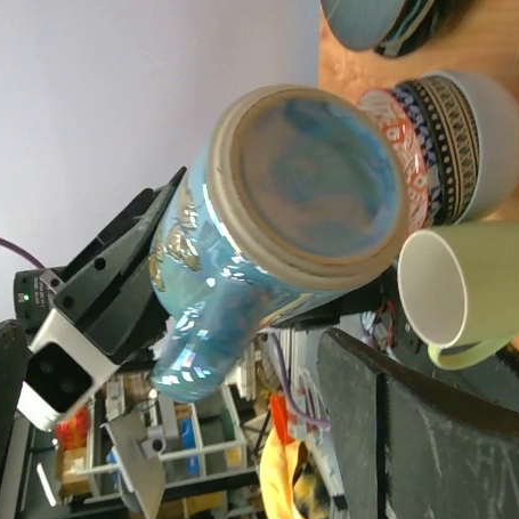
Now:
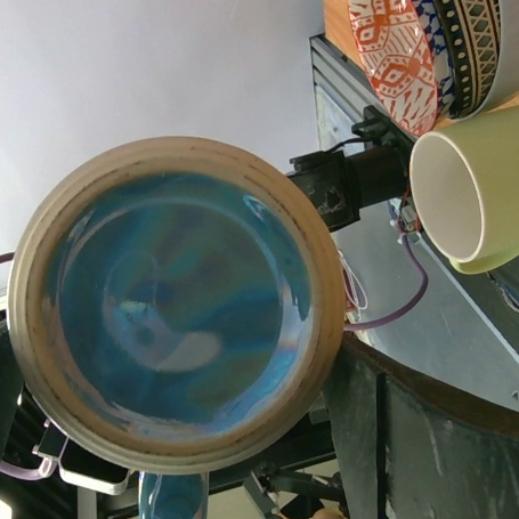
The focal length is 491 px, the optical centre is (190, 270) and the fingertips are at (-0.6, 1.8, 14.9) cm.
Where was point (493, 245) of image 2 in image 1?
[471, 334]
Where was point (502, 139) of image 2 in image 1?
[482, 242]
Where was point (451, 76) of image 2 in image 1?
[439, 187]
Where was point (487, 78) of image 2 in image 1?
[468, 193]
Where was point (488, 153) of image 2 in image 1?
[472, 251]
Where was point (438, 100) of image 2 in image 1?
[428, 206]
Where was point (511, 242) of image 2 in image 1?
[487, 333]
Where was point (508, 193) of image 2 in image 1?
[487, 284]
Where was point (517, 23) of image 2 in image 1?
[492, 152]
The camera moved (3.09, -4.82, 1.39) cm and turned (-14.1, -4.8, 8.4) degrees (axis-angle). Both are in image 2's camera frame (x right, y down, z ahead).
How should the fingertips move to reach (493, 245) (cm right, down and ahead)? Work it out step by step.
Match in image 1: (471, 334)
Lens distortion: small
Corrected for the turn = (471, 334) rotated by (14.1, 4.8, -8.4) degrees = (529, 165)
Parallax in y = 165 - 245 = -80 px
Pixels from centre = 165 - 270 = -105 px
Depth = (focal length × move down - pixels from centre × move ahead) / parallax = (491 × (-4.82) - (-105) × 1.39) / (-80) = (-2366.62 - (-145.95)) / (-80) = -2220.67 / (-80) = 27.8 cm
Right of the camera ≈ 17.4 cm
Down from the camera ≈ -1.4 cm
Offset = (right, down, depth) - fingertips = (17.4, -1.4, 27.8) - (-0.6, 1.8, 14.9) = (18.0, -3.2, 12.9) cm
Is that point where the fingertips would close? no
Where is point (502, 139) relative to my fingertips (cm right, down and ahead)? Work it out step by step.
Match in image 1: (482, 242)
Lens distortion: small
Corrected for the turn = (482, 242) rotated by (14.1, 4.8, -8.4) degrees = (543, 59)
Parallax in y = 59 - 139 = -80 px
Pixels from centre = 59 - 270 = -211 px
Depth = (focal length × move down - pixels from centre × move ahead) / parallax = (491 × (-4.82) - (-211) × 1.39) / (-80) = (-2366.62 - (-293.29)) / (-80) = -2073.33 / (-80) = 25.9 cm
Right of the camera ≈ 16.7 cm
Down from the camera ≈ -7.0 cm
Offset = (right, down, depth) - fingertips = (16.7, -7.0, 25.9) - (-0.6, 1.8, 14.9) = (17.3, -8.8, 11.0) cm
Is that point where the fingertips would close? no
